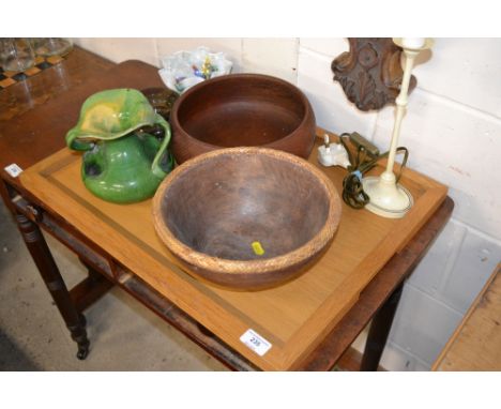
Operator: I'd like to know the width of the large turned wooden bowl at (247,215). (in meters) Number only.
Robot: 0.3
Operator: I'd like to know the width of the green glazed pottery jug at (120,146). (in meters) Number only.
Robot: 0.2
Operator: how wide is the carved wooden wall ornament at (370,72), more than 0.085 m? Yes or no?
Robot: yes
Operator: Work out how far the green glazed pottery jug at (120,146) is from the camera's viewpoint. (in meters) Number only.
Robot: 1.5
